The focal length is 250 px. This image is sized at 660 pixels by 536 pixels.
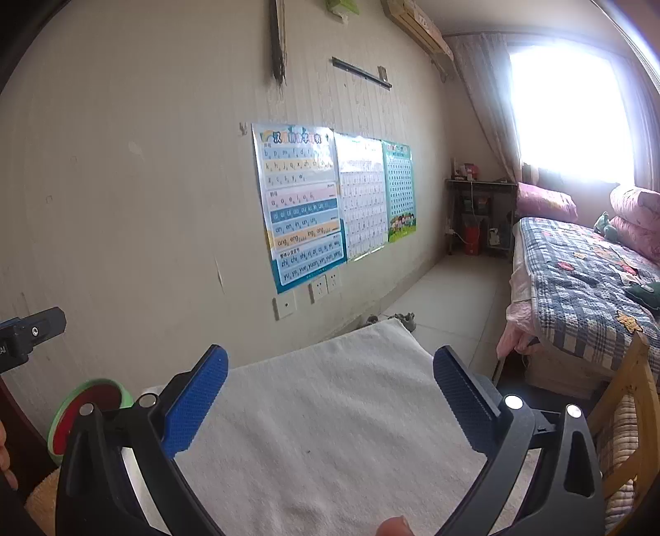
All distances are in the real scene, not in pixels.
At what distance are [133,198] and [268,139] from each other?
1.530ft

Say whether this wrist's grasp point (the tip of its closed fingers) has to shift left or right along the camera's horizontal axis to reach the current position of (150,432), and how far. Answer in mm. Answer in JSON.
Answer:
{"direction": "left", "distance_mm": 53}

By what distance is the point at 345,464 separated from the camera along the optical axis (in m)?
0.245

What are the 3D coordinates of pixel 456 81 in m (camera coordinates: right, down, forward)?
(1.354, -2.134, 1.851)

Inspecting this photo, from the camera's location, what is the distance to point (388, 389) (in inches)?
14.08

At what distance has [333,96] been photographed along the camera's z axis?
35.41 inches

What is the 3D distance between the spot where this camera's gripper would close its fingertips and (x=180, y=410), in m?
0.082

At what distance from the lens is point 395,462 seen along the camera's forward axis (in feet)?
0.783

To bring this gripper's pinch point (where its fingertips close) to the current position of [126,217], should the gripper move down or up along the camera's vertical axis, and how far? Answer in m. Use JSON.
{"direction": "up", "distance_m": 0.189}

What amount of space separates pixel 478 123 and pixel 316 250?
92.69 inches

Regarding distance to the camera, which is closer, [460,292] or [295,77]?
[295,77]

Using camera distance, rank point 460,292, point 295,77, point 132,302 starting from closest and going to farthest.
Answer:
1. point 132,302
2. point 295,77
3. point 460,292

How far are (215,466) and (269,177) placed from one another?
0.783 m

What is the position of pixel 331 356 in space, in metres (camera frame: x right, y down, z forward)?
(0.000, 0.143, 0.454)

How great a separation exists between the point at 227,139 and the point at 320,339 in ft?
2.839

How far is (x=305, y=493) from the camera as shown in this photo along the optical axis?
21.0 cm

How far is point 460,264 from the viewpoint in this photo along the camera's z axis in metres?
2.028

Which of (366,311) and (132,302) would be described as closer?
(132,302)

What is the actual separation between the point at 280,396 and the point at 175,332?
1.443 ft

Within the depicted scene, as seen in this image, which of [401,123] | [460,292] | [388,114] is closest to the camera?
[388,114]

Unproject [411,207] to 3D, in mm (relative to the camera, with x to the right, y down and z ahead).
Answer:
(537, -475, 1582)

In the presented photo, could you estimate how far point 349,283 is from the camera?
119.2cm

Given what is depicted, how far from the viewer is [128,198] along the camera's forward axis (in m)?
0.456

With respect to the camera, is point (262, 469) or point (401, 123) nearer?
point (262, 469)

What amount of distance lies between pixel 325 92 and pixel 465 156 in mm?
2025

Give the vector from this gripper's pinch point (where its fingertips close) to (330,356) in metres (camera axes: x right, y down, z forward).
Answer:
(-0.002, 0.106, 0.322)

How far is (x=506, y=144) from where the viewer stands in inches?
69.34
